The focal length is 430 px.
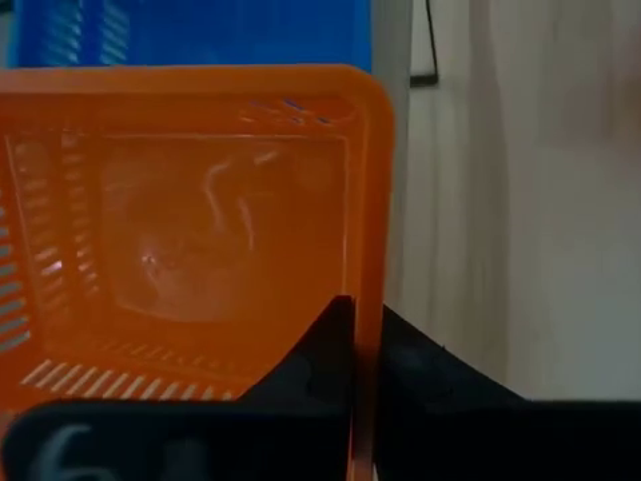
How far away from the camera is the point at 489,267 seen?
0.971ft

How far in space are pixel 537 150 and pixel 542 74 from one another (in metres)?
0.06

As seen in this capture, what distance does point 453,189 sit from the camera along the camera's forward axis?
311 millimetres

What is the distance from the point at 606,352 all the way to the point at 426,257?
0.13 m

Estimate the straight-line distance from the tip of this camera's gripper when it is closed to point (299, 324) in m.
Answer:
0.08

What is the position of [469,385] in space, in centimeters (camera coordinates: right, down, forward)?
(2.2, 2.1, 6.3)

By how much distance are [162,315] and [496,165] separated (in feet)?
0.79

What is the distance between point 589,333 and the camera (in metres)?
0.27

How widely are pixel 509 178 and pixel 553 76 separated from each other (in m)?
0.08

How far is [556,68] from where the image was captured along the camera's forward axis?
0.30m

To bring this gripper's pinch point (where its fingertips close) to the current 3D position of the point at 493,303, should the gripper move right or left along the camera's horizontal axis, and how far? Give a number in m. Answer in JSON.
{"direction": "right", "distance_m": 0.107}

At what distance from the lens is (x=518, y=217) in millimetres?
294

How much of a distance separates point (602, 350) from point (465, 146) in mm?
161

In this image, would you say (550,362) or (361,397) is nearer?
(361,397)

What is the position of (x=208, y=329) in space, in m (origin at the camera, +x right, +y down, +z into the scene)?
(-0.050, 0.040, 0.195)

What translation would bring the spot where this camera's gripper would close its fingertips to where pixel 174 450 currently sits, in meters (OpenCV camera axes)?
(-0.022, -0.003, -0.075)

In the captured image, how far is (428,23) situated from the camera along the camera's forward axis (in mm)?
335

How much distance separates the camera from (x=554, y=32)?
0.30 meters

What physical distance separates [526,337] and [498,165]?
4.69 inches

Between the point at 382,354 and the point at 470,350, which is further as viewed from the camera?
the point at 470,350

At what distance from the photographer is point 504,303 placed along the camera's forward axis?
0.951 ft

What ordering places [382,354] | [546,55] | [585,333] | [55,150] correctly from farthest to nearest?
[546,55], [585,333], [55,150], [382,354]

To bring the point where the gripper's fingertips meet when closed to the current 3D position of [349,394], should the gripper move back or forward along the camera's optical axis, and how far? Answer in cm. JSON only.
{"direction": "back", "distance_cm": 4.7}

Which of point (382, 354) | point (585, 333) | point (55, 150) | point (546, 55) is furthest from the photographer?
point (546, 55)

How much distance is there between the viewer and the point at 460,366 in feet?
0.23

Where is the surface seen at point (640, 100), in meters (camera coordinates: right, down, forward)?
(0.209, -0.091, 0.281)
